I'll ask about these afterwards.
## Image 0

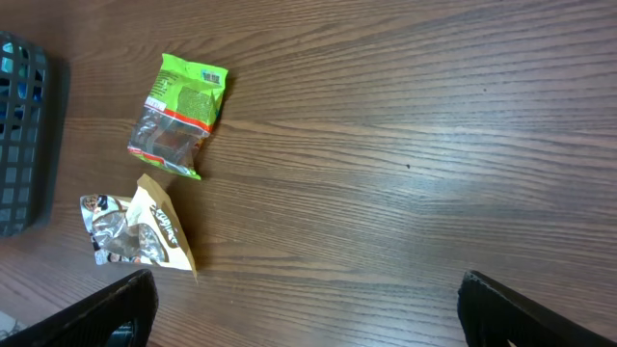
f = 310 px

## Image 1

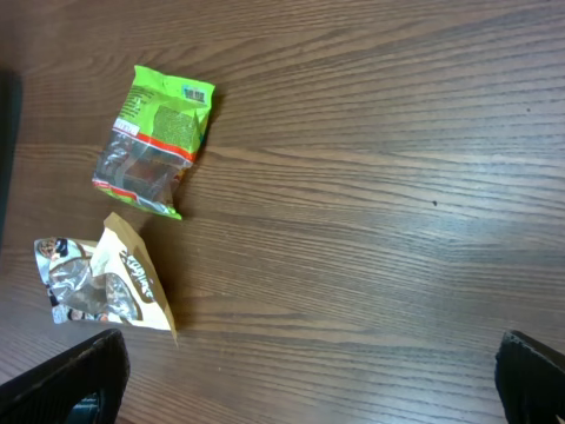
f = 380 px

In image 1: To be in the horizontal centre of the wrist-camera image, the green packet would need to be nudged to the right.
